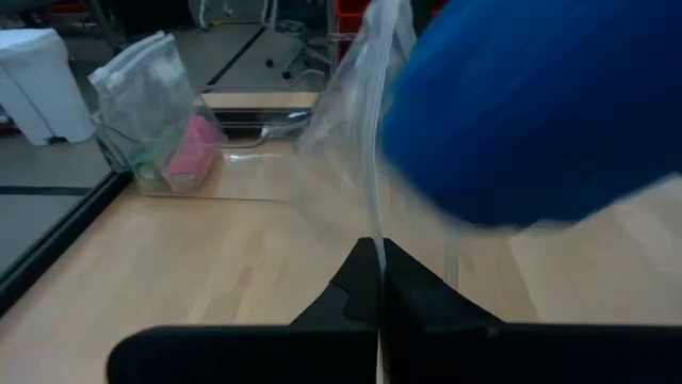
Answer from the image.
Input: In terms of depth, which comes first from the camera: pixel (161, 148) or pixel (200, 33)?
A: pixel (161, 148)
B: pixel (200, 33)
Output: A
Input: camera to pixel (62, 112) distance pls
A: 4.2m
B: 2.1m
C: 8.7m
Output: B
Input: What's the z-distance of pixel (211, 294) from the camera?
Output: 0.3m
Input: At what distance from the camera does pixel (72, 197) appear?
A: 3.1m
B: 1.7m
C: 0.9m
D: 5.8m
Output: B
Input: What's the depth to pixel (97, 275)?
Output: 0.3m
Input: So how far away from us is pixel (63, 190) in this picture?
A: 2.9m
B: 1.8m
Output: B
